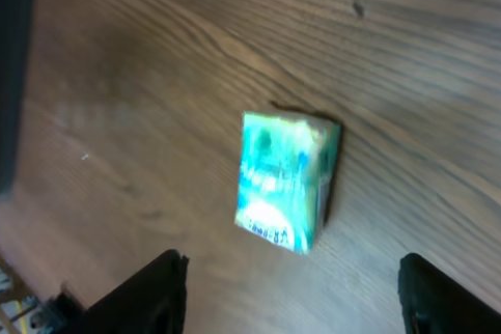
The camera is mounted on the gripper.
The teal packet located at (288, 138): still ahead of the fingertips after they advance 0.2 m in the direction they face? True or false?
False

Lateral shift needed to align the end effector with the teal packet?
Left by 0.007 m

